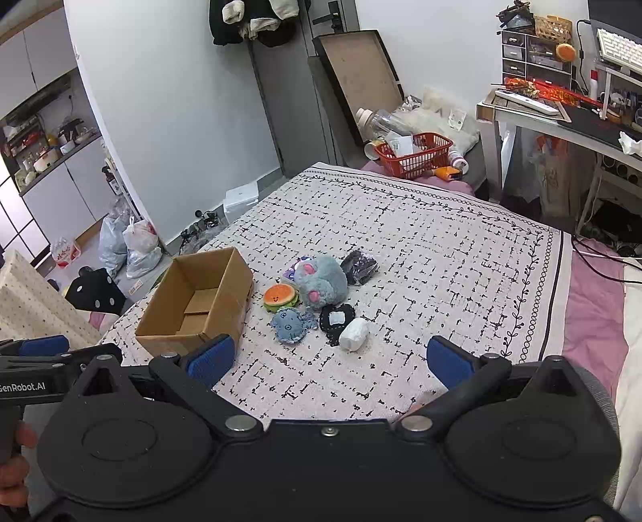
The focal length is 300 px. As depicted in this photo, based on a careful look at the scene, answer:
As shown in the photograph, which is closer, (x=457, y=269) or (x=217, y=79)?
(x=457, y=269)

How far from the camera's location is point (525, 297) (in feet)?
1.39

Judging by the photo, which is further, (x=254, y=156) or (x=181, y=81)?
(x=254, y=156)

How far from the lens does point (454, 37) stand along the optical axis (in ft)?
2.46

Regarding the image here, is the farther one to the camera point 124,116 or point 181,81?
point 181,81

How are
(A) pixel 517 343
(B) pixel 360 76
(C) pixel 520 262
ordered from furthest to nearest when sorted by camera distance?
(B) pixel 360 76, (C) pixel 520 262, (A) pixel 517 343

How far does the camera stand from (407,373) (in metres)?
0.38

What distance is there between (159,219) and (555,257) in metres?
1.66

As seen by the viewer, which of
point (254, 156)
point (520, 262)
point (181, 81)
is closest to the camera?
point (520, 262)

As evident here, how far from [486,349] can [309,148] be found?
4.988 feet

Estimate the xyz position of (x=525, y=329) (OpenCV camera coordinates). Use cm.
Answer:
(29.4, 9.6, 37.4)

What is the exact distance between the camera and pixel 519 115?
464 millimetres

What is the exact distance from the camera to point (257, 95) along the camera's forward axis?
5.094ft

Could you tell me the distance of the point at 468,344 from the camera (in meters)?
0.39

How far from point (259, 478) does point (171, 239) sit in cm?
171.0

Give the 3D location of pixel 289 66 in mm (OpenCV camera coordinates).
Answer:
(-213, -1034, 1308)

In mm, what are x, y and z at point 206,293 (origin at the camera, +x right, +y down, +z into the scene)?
(-255, 59, 583)

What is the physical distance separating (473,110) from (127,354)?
127.0 cm

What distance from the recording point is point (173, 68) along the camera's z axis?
110.9 centimetres

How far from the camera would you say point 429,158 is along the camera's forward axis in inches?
29.70

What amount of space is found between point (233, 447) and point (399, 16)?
1262 millimetres

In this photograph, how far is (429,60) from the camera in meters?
0.88

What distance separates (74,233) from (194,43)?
6.105 ft
